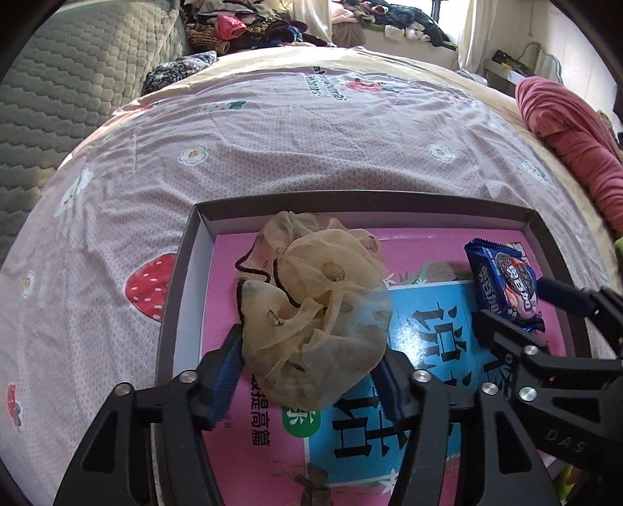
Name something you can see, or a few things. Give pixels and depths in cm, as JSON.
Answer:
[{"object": "bed", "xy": [272, 136], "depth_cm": 22.8}, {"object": "beige scrunchie", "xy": [311, 311], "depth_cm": 9.4}, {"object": "box lid", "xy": [177, 308], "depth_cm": 11.6}]

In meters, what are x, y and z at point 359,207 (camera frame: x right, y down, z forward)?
(0.035, -0.041, 0.159)

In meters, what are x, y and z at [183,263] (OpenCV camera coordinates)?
(-0.072, -0.002, 0.127)

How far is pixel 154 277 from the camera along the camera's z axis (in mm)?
151

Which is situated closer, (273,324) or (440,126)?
(273,324)

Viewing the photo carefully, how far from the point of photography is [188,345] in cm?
11.7

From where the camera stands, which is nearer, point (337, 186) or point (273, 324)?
point (273, 324)

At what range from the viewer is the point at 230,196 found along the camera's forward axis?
188 mm

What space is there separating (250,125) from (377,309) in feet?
0.840

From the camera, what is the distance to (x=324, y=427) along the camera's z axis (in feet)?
0.346

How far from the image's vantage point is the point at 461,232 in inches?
6.61

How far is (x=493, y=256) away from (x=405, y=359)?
0.342 feet

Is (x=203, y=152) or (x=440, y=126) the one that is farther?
(x=440, y=126)

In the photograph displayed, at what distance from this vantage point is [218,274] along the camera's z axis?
149 millimetres

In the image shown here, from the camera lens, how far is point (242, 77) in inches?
15.07

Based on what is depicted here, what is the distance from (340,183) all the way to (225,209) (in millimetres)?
93

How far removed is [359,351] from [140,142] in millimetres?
378

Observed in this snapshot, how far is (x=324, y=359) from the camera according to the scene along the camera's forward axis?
9.1 centimetres
